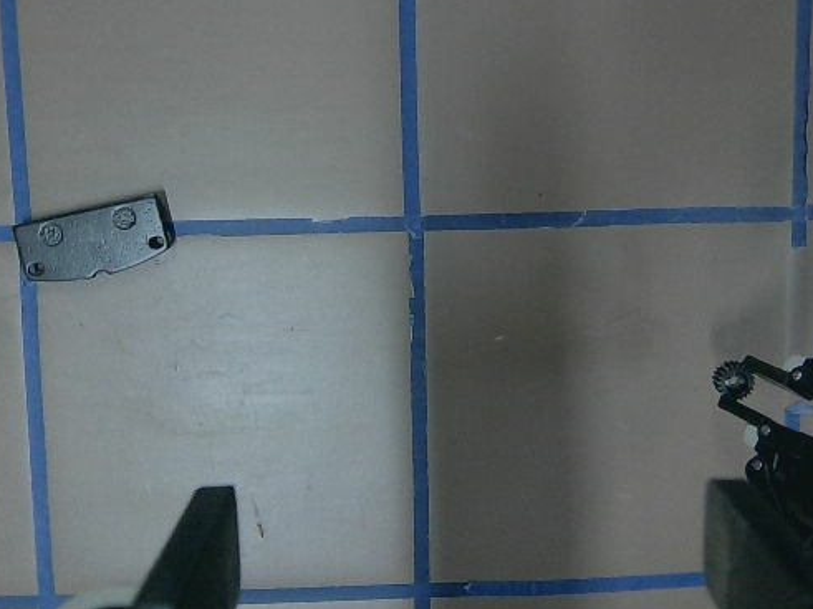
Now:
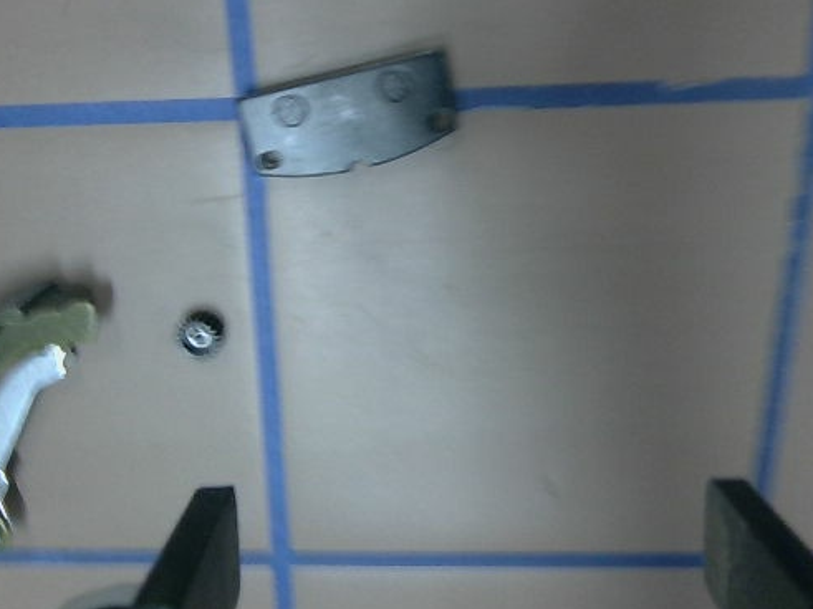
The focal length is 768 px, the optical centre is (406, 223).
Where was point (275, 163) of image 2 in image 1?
[40, 271]
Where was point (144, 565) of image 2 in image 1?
out of view
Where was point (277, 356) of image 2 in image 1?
[42, 421]
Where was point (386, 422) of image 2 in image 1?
[126, 475]
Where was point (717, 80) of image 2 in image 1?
[347, 216]
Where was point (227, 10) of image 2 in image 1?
[11, 167]
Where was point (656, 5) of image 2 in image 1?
[302, 167]
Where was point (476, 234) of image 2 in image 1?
[188, 324]
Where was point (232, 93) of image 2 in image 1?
[12, 222]
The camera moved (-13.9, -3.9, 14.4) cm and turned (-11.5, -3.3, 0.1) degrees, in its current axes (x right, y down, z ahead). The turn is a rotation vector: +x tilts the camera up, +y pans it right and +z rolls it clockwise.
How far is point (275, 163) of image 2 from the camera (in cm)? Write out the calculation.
Same point in image 1: (40, 271)
Lens distortion: small
Without the rotation = (40, 271) rotated by (11.5, 3.3, -0.1) degrees = (90, 117)
Shift in x = 90 - 275 = -185 px
Pixels from centre = 90 - 406 = -316 px
Depth = (focal length * move right - pixels from centre * move ahead) / shift = (768 * (-13.9) - (-316) * 14.4) / (-185) = (-10675.2 - (-4550.4)) / (-185) = -6124.8 / (-185) = 33.1 cm
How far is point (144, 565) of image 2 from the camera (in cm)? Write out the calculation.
Same point in image 1: out of view, so can't triangulate
Depth ~ 41.0 cm
